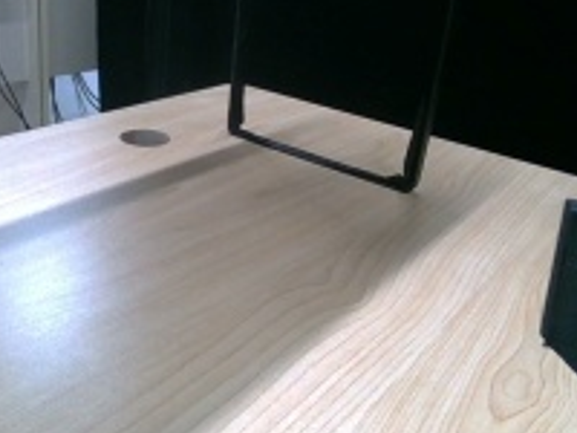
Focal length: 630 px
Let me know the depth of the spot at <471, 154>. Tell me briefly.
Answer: Its depth is about 0.721m.
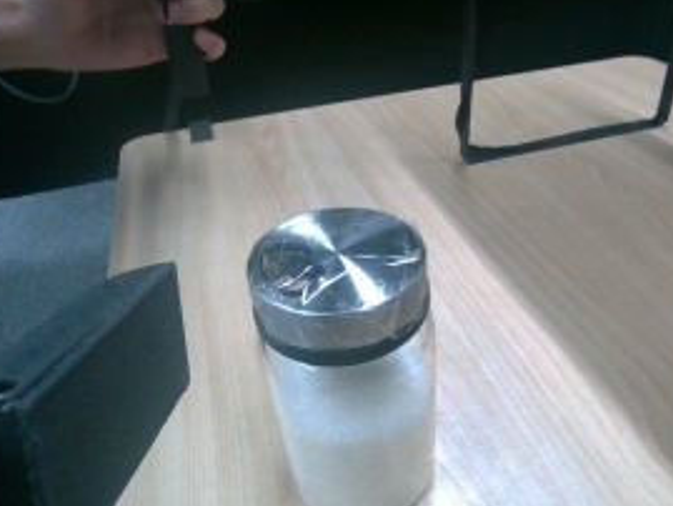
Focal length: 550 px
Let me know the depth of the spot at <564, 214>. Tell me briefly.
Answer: Its depth is about 0.427m.
